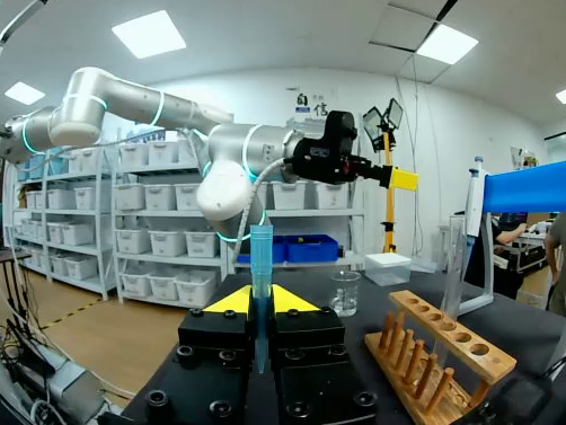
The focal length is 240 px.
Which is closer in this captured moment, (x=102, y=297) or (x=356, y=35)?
(x=356, y=35)

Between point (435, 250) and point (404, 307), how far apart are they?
9.247ft

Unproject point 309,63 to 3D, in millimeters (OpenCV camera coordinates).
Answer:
(336, -1688, 2329)

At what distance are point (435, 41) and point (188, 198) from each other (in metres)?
2.928

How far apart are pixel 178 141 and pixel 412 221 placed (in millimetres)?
2614

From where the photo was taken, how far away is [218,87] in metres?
2.412

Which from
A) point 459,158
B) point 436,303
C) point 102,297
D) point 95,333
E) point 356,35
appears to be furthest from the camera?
point 459,158

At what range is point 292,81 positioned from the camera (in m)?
2.425

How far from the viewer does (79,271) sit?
75.96 inches

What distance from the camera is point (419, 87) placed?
245.8cm

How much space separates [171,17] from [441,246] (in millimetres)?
3661

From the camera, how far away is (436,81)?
2366 millimetres

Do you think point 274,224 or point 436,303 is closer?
point 436,303

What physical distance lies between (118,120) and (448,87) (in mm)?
4581

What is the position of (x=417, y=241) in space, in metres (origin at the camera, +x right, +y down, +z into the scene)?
(1.593, 0.356, 2.474)

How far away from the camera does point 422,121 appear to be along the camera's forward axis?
97.20 inches

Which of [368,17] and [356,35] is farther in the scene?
[356,35]

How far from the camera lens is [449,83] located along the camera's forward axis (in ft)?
7.719

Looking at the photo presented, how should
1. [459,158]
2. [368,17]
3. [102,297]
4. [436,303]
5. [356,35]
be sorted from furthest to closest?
[459,158] → [102,297] → [356,35] → [368,17] → [436,303]

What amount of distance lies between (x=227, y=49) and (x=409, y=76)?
2262 mm

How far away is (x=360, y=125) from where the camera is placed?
77.47 inches

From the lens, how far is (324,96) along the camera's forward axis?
7.988 feet

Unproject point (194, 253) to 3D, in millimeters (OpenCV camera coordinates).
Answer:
(-770, 362, 1968)
